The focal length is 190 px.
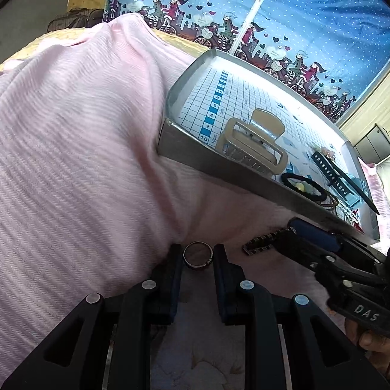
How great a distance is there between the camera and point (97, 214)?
8.8cm

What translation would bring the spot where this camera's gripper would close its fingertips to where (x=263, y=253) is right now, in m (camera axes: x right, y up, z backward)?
(0.053, -0.005, -0.003)

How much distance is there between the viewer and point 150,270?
8.9 cm

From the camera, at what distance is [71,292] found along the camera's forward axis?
0.202 ft

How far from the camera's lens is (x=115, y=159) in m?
0.106

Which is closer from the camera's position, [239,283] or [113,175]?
[239,283]

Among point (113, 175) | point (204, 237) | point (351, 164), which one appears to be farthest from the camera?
point (351, 164)

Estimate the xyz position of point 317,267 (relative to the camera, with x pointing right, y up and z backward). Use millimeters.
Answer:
(85, -49, -100)

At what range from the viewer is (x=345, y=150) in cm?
29.7

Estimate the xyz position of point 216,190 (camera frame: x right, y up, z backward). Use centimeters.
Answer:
(1.7, 0.4, -14.4)

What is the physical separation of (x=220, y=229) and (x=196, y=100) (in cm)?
14.4

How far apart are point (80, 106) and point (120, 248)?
0.118 metres

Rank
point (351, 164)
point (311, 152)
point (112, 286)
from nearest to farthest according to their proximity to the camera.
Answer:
point (112, 286) < point (311, 152) < point (351, 164)

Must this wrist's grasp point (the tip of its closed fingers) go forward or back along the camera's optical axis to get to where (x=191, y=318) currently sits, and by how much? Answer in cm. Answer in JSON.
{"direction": "back", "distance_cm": 4.4}

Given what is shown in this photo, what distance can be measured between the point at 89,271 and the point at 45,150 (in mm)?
79

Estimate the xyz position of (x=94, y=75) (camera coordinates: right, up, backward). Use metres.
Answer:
(-0.104, 0.125, -0.140)

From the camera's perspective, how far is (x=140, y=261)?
0.088 metres

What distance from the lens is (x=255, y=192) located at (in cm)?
15.3

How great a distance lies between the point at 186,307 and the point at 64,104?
0.173 meters

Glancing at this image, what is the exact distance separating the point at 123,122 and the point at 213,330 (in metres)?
0.150

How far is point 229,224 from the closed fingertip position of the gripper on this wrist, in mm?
32

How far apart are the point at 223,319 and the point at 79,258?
7.1 cm

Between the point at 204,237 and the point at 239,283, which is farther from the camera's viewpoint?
the point at 204,237

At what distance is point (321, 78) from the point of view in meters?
0.628

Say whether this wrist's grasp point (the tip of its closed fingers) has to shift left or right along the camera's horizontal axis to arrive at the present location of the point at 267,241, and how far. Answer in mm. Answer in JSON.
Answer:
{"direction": "right", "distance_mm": 55}

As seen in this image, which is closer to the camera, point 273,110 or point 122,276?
point 122,276

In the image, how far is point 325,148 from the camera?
0.267 metres
